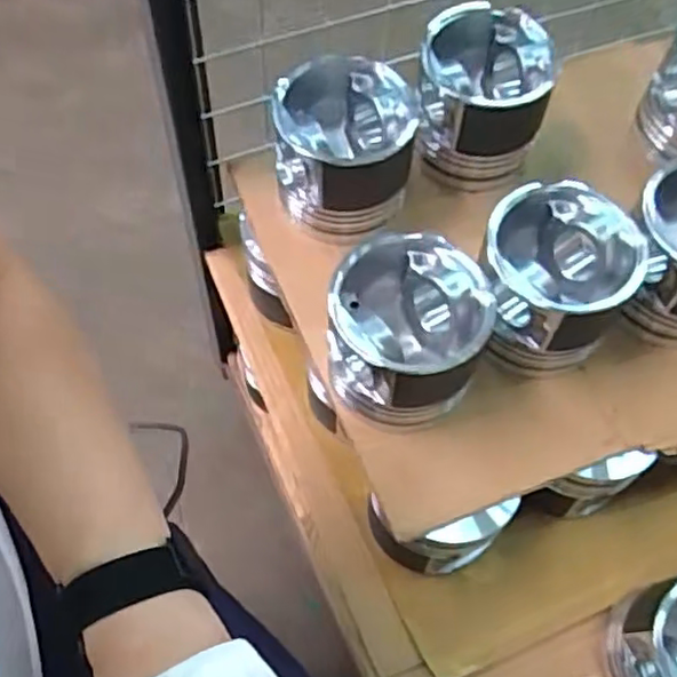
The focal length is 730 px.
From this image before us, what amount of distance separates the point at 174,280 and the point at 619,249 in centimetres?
79.1

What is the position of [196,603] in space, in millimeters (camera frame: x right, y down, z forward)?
(-60, 112, 295)

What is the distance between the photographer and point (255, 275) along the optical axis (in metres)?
0.690

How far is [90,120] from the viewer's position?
132.8 centimetres

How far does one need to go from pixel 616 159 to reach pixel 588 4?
187 millimetres

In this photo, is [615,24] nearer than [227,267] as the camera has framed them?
No

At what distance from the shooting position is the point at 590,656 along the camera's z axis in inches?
22.36

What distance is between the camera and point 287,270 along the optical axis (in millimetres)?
644

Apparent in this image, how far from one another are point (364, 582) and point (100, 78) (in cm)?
107.2

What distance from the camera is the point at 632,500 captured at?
63.5 cm

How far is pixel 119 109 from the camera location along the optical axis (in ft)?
4.300

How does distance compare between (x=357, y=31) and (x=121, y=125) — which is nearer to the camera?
(x=357, y=31)

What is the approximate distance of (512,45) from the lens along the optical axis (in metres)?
0.648

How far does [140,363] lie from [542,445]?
28.43 inches

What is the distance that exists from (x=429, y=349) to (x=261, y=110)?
28.1 centimetres

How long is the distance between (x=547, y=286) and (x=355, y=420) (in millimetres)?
174

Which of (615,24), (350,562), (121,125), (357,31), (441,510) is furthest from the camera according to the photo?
(121,125)

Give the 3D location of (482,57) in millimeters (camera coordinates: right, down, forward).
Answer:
(126, -241, 674)

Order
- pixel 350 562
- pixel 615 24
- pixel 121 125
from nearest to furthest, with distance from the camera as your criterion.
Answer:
pixel 350 562, pixel 615 24, pixel 121 125

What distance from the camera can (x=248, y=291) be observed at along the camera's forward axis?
0.725 m

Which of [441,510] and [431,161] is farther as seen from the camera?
[431,161]

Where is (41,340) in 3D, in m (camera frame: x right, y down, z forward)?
(-0.132, 0.002, 0.327)

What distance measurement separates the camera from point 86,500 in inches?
12.61
